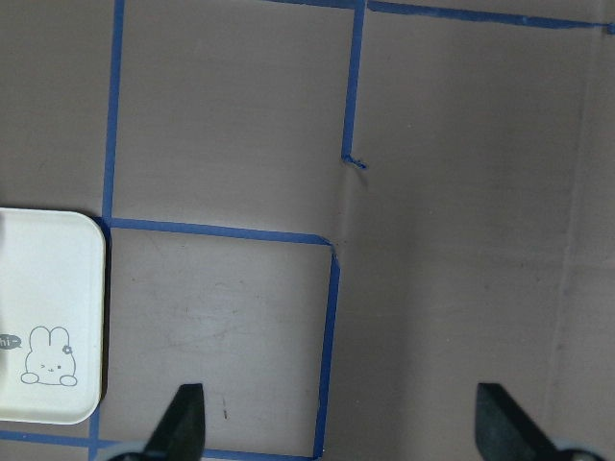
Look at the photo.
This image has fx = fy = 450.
**Question:** For this image, determine the depth of point column 189, row 180. A rough figure will do.
**Answer:** 46 centimetres

**Question:** Estimate how far point column 157, row 207 lies from point column 189, row 180 in the physical scene. A rough figure will do.
**Answer:** 4 centimetres

**Question:** what is distance of point column 437, row 426 to the camera
A rough figure will do.
**Answer:** 48 centimetres

**Question:** Point column 412, row 47 — depth? A rough figure will do.
**Answer:** 45 centimetres

**Question:** How much distance separates the camera from point column 279, row 227? A rough figure will do.
**Answer:** 46 centimetres

